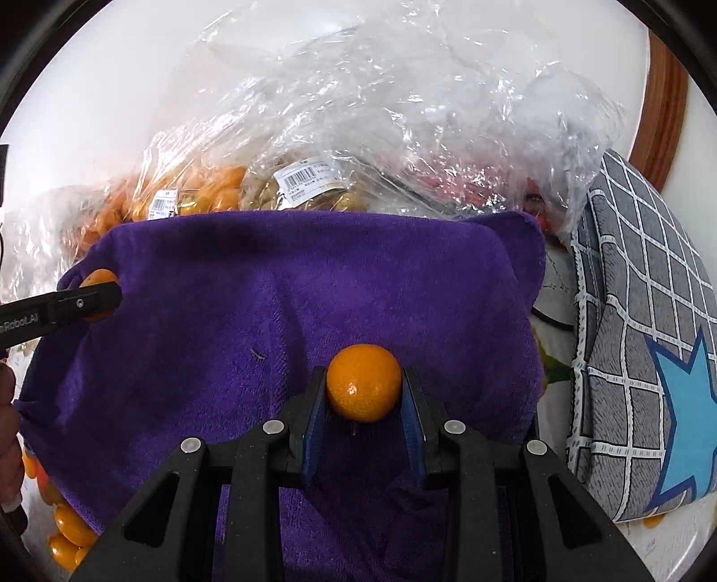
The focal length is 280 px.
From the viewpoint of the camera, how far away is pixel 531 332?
10.8cm

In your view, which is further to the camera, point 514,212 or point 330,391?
point 514,212

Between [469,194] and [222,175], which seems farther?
[222,175]

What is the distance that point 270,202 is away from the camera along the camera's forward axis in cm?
19.3

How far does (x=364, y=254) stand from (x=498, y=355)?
0.309 feet

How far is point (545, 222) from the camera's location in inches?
6.91

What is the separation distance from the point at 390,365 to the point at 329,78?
241 mm

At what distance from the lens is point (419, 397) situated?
9.4cm

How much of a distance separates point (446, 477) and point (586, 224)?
184 mm

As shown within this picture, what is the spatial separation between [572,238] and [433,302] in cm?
11.6

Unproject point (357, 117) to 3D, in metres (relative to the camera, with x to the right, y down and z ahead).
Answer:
(-0.004, -0.153, 0.188)

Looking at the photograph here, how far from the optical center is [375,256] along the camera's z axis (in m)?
0.161

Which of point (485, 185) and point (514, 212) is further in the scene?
point (485, 185)

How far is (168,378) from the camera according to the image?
127 mm

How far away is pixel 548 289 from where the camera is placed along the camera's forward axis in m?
0.167

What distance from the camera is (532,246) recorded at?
5.51 inches

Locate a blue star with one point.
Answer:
[690, 421]

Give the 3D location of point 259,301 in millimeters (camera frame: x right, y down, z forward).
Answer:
(-62, -2, 158)
